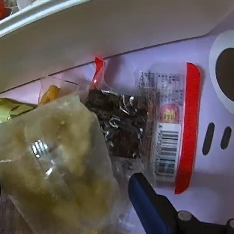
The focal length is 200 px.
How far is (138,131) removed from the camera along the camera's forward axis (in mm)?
121

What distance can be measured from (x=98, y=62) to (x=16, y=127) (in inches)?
2.64

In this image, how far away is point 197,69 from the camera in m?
0.127

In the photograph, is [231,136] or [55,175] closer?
[55,175]

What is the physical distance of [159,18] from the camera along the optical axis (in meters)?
0.081

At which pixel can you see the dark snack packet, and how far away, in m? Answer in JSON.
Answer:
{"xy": [119, 122], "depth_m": 0.119}

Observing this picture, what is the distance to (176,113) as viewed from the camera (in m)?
0.133

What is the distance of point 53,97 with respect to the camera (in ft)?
0.404

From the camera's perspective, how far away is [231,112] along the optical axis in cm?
12.9

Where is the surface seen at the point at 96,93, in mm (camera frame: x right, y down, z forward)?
(-13, -15, 120)

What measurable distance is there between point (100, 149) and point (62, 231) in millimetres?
53

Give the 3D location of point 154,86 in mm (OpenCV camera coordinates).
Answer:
(27, -21, 134)

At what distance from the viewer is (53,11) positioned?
0.052 metres

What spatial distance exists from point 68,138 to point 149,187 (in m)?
0.050

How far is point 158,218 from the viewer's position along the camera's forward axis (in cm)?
7.8

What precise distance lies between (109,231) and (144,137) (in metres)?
0.080

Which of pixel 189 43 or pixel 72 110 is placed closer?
pixel 72 110

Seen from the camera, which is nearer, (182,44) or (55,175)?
(55,175)
